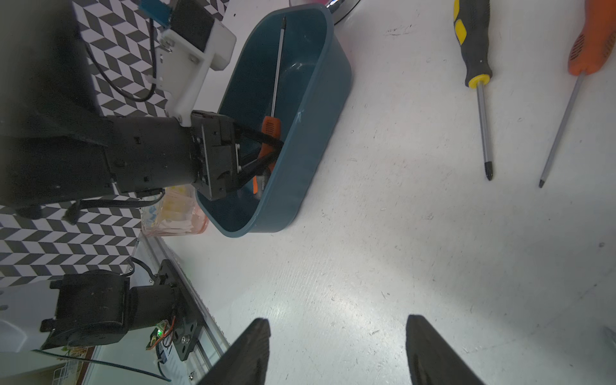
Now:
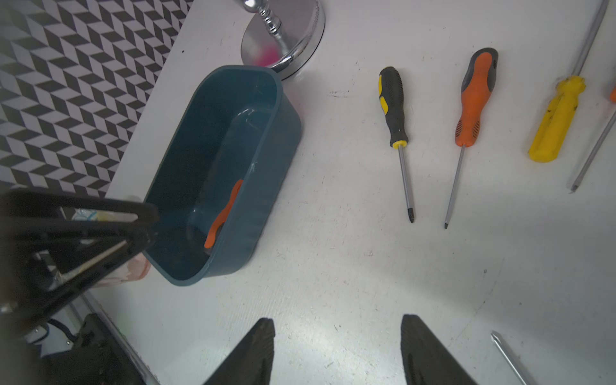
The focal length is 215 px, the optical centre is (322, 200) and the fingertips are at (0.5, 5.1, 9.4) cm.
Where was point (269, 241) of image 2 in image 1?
[314, 201]
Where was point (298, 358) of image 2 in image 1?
[341, 321]
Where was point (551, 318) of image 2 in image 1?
out of view
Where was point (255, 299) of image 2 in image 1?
[299, 258]
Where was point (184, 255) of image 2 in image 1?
[235, 212]
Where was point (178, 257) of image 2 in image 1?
[230, 213]
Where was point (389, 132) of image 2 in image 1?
[465, 67]
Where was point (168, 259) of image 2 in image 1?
[221, 214]
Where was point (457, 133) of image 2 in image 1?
[574, 55]
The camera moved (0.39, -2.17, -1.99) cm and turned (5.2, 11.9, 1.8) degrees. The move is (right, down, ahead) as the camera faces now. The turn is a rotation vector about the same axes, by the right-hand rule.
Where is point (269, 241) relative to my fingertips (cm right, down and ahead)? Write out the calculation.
In image 1: (314, 201)
Lens distortion: small, but non-square pixels can throw off triangulation
Depth ≈ 26.4 cm
Right of the camera ≈ -6.5 cm
Down from the camera ≈ 4.7 cm
From the fingertips = (right, down, depth) - fingertips = (-6.5, 4.7, 26.4) - (0.5, 5.1, 9.4) = (-7.0, -0.4, 17.0) cm
Between the fingers? no
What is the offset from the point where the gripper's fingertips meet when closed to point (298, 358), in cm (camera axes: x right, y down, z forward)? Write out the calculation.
In image 1: (341, 321)
Lens distortion: small, but non-square pixels can throw off triangulation
Depth ≈ 21.6 cm
Right of the camera ≈ -2.4 cm
Down from the camera ≈ 14.8 cm
From the fingertips = (right, down, depth) - fingertips = (-2.4, 14.8, 21.6) - (0.5, 5.1, 9.4) = (-2.9, 9.7, 12.2) cm
Between the fingers? no
